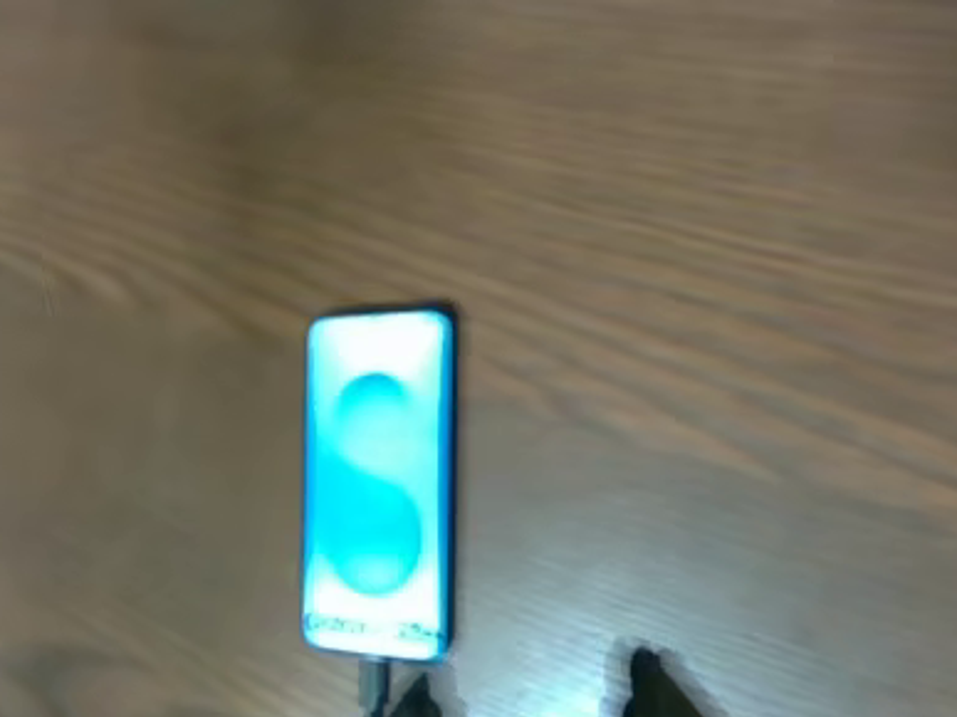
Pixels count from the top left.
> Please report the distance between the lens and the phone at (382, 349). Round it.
0.37 meters
